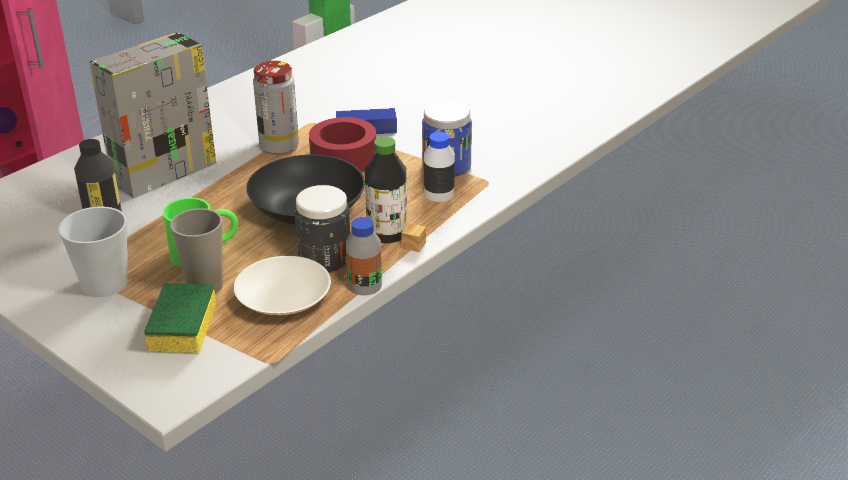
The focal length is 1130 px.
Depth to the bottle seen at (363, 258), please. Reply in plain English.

It's about 1.53 m away.

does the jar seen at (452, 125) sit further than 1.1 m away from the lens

yes

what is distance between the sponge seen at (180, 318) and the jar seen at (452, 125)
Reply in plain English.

About 0.55 m, straight-line.

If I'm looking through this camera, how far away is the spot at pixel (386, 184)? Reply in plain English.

Roughly 1.61 m.

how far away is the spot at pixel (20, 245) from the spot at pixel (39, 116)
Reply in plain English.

It comes to 0.98 m.

